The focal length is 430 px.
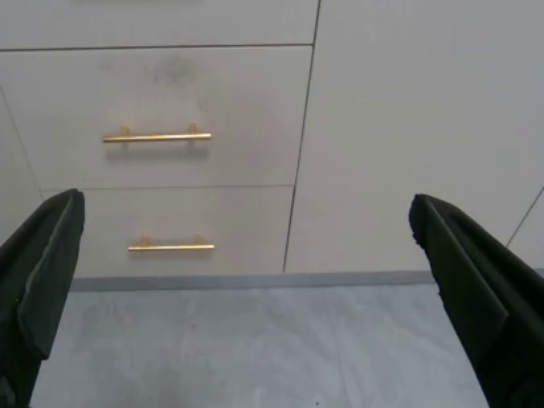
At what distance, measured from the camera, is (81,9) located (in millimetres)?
453

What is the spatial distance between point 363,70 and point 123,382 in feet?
2.07

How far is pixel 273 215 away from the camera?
0.72m

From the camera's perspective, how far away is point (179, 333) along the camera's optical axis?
0.80 meters

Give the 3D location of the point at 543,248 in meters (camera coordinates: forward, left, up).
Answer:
(0.882, -0.510, -0.085)

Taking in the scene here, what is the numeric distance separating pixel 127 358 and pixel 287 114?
0.52 meters

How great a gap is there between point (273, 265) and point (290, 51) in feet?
1.40

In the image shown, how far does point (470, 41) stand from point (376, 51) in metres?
0.11

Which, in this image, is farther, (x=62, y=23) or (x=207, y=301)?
(x=207, y=301)

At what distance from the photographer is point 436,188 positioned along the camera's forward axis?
71.7cm

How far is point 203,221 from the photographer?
2.331 ft

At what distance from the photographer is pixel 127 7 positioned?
1.503 ft

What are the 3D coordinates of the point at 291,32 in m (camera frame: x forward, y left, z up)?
(0.505, -0.021, 0.196)

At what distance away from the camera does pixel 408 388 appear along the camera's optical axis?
2.527 ft

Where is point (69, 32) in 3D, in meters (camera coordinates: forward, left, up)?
(0.467, 0.228, 0.194)

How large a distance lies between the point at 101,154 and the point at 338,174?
34.8 centimetres

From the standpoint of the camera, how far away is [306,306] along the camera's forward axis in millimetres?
854

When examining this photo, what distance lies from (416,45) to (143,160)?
0.38 m

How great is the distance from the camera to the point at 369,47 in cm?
53.1

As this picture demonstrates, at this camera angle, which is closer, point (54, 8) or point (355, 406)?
point (54, 8)

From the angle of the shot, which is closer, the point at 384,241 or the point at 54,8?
the point at 54,8
